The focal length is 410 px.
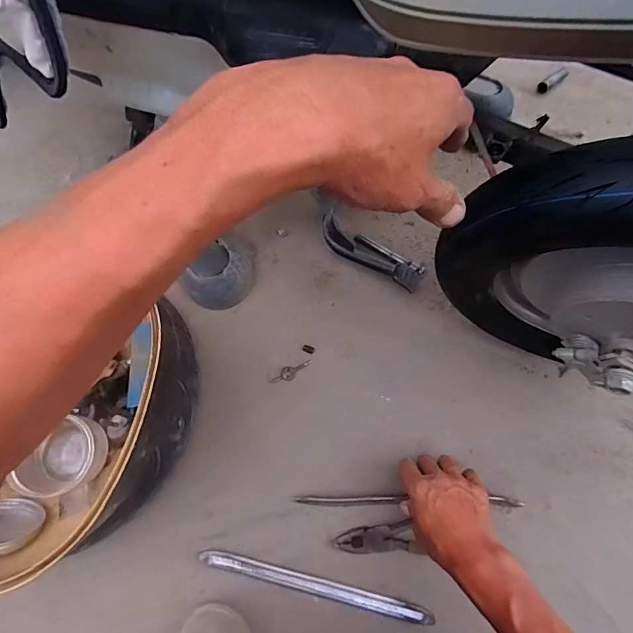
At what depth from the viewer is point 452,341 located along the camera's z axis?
0.64m

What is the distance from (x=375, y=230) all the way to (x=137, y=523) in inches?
21.99

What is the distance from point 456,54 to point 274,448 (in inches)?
19.71

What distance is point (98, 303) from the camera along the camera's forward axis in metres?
0.15

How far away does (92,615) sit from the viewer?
1.614 feet

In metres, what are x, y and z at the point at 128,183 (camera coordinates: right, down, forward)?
(-0.069, -0.049, 0.148)

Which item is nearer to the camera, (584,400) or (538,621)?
(538,621)

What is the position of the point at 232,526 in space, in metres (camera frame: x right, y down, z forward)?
(-0.108, 0.270, 0.543)

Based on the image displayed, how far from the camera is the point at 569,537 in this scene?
55.6 centimetres

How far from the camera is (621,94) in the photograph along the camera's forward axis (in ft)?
2.66

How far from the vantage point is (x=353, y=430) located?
0.60 meters

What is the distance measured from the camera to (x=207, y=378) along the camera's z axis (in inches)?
23.48

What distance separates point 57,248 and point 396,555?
542 millimetres

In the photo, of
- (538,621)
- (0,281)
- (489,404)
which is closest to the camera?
(0,281)

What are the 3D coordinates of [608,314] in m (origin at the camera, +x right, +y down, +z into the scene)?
(0.271, -0.003, 0.388)

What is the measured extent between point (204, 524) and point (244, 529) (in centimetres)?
5.2

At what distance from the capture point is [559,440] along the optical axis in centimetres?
60.6

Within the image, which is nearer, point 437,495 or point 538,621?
point 538,621

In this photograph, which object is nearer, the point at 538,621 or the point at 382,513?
the point at 538,621

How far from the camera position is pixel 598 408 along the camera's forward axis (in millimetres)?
615

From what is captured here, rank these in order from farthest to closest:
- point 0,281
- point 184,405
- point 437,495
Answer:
1. point 184,405
2. point 437,495
3. point 0,281

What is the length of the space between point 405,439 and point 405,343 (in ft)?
0.47

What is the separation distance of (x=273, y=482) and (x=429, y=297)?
0.36m
